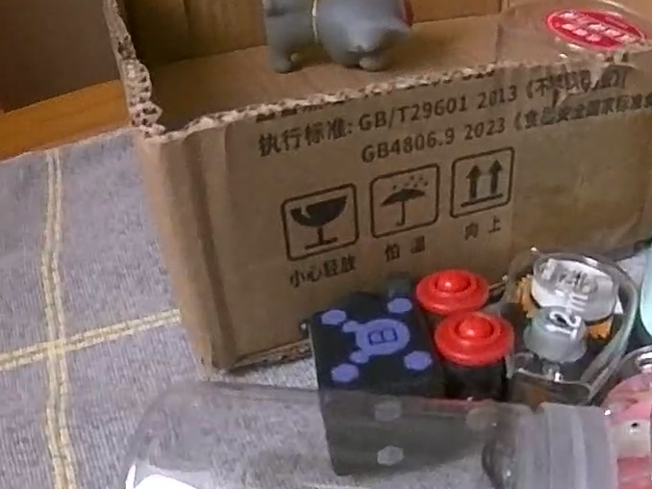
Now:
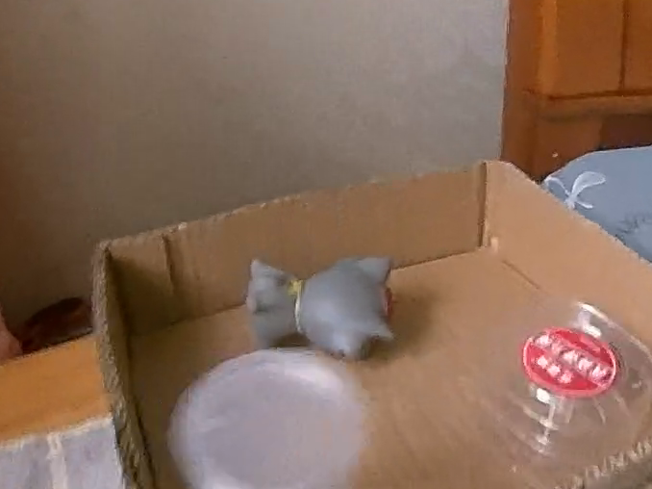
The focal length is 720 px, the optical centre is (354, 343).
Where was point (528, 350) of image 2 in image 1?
[553, 20]
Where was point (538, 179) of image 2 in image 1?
hidden
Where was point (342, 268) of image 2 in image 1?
out of view
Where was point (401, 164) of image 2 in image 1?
hidden
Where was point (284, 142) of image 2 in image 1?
out of view
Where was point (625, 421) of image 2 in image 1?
out of view
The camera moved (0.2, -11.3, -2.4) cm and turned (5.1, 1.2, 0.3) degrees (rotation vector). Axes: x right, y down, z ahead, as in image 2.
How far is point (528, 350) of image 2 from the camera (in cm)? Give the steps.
Match in image 1: (553, 20)
Lens distortion: too large to triangulate
Depth ≈ 30.5 cm
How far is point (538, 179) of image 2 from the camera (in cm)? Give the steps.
Match in image 1: hidden, so can't triangulate
Depth ≈ 86.9 cm
